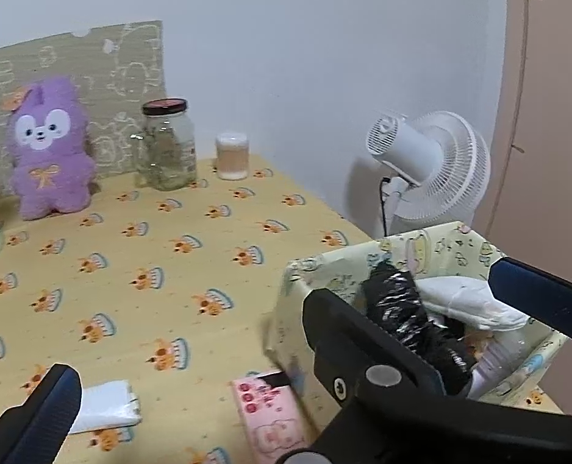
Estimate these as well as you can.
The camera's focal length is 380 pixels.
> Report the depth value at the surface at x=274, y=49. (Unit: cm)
68
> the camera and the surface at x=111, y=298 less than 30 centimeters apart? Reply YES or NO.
NO.
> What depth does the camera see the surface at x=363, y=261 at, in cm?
28
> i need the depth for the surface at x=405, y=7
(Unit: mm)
780
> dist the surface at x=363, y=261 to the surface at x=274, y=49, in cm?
56
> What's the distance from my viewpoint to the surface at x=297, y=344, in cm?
25
